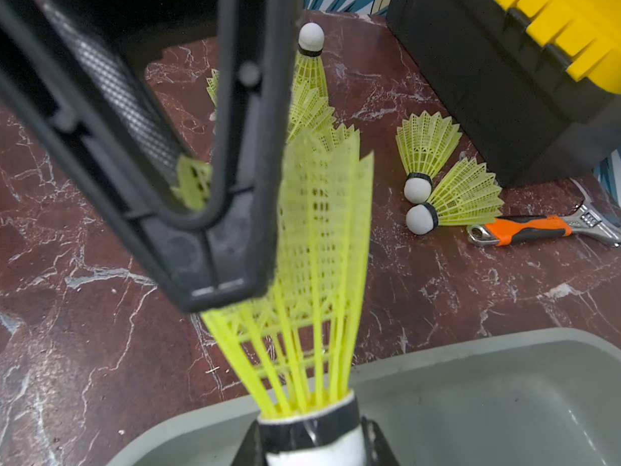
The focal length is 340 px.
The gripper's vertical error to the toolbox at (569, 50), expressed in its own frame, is 3.8 in up.
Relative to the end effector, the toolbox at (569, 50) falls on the right.
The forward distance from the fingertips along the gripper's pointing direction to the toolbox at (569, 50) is 9.9 in.
